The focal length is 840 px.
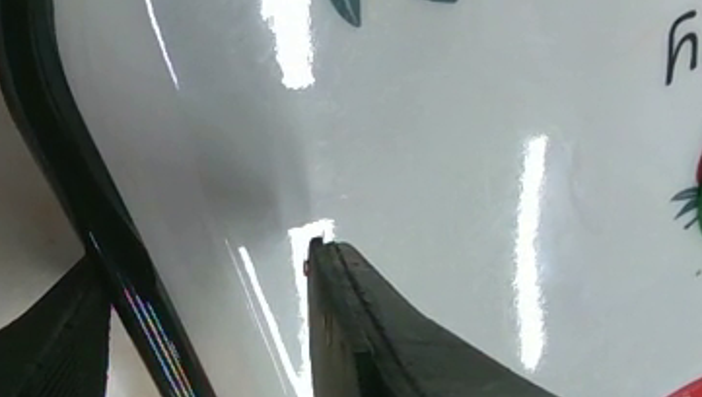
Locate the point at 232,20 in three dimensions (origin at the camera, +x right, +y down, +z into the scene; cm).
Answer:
(-1.9, -2.8, 13.1)

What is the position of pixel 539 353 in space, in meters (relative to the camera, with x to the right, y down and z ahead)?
(0.046, 0.039, 0.224)

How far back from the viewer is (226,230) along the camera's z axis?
15.2cm

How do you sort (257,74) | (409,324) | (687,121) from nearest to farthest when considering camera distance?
(409,324)
(257,74)
(687,121)

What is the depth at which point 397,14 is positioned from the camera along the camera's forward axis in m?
0.147

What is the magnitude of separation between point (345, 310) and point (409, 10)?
57 millimetres

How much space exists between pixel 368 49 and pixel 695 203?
114mm

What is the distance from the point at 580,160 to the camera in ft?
0.630

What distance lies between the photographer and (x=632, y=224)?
21.5cm

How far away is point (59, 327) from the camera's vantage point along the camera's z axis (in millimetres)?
101

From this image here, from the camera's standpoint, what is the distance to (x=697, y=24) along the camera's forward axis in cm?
18.9

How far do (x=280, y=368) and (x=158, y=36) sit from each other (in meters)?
0.082

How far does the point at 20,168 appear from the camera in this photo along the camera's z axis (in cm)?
12.6

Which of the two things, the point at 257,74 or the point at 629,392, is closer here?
the point at 257,74

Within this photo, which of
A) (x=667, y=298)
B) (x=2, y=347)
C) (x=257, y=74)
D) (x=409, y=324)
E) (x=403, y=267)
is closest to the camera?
(x=2, y=347)

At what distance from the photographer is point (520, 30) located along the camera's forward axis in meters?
0.163

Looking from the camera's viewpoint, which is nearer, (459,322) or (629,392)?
(459,322)

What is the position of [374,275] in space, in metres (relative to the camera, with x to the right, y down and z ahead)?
(0.003, 0.012, 0.139)

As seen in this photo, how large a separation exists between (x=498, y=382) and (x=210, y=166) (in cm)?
6.6

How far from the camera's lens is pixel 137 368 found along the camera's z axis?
161 mm

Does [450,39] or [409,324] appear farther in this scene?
[450,39]

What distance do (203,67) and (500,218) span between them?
8.3cm

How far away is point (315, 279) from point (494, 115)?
52 mm
